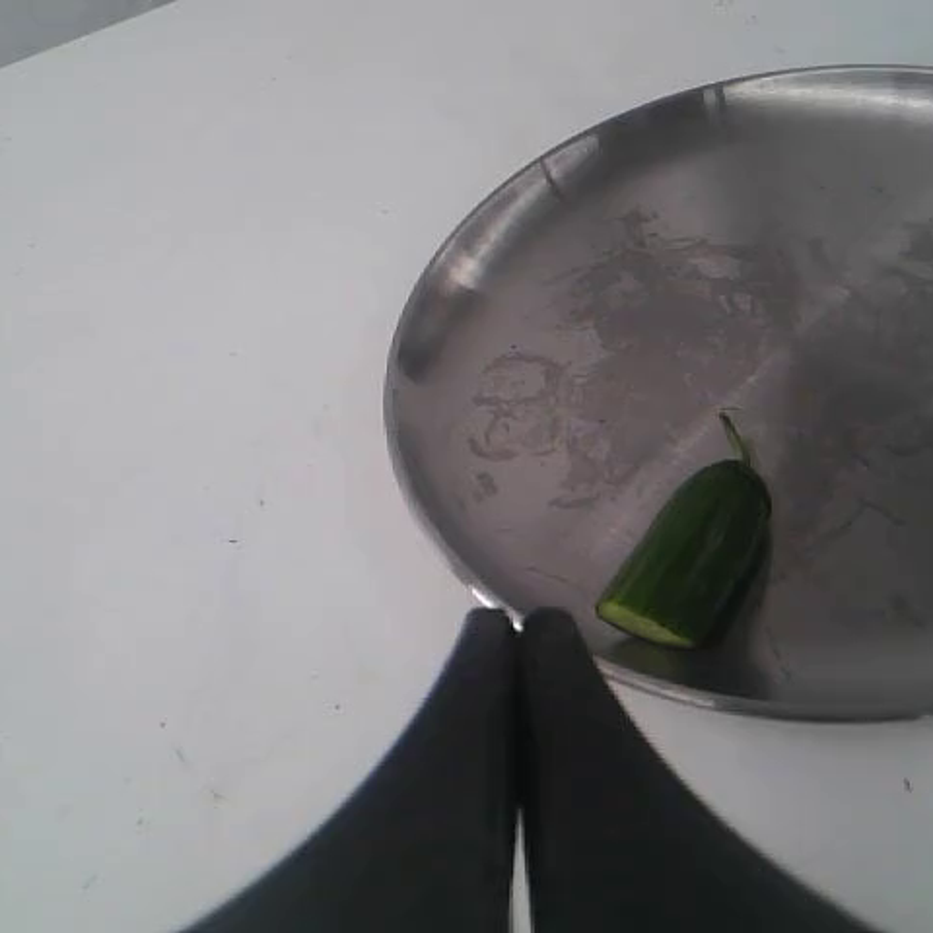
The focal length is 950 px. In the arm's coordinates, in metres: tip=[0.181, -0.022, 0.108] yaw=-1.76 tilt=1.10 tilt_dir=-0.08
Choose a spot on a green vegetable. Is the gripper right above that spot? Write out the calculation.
Green vegetable: pixel (667, 597)
Spot straight below the gripper: (620, 914)
Offset right in the image ≈ 0.018 m
Offset up in the image ≈ 0.051 m
Image right, in the arm's axes = (cos(yaw), sin(yaw)) = (cos(-1.76), sin(-1.76)) = (-0.188, -0.982)
Image up, in the arm's axes = (-sin(yaw), cos(yaw)) = (0.982, -0.188)
Move = offset right × image right + offset up × image up = 0.018 × (-0.188, -0.982) + 0.051 × (0.982, -0.188) = (0.047, -0.027) m
Goal = tip + move = (0.181, -0.022) + (0.047, -0.027) = (0.228, -0.049) m
Distance to move = √(0.047² + (-0.027)²) = 0.054 m
Lined up (within 0.02 m)? 0.054 ≥ 0.02, so no
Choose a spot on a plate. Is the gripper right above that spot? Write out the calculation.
Plate: pixel (873, 261)
Spot straight below the gripper: (620, 914)
Offset right in the image ≈ 0.094 m
Offset up in the image ≈ 0.181 m
Image right, in the arm's axes = (cos(yaw), sin(yaw)) = (cos(-1.76), sin(-1.76)) = (-0.188, -0.982)
Image up, in the arm's axes = (-sin(yaw), cos(yaw)) = (0.982, -0.188)
Move = offset right × image right + offset up × image up = 0.094 × (-0.188, -0.982) + 0.181 × (0.982, -0.188) = (0.160, -0.126) m
Goal = tip + move = (0.181, -0.022) + (0.160, -0.126) = (0.341, -0.148) m
Distance to move = √(0.160² + (-0.126)²) = 0.204 m
Lined up (within 0.02 m)? 0.204 ≥ 0.02, so no
